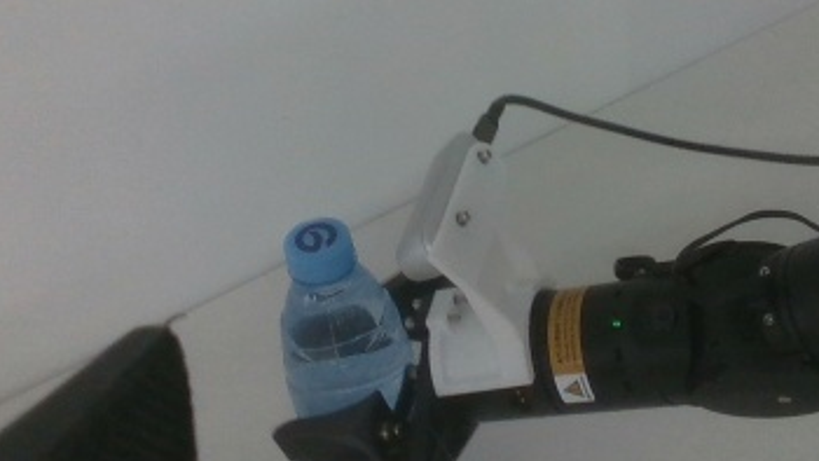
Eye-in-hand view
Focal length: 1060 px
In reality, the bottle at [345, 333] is 5.2 cm wide.
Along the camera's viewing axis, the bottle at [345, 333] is 48.4 cm out.
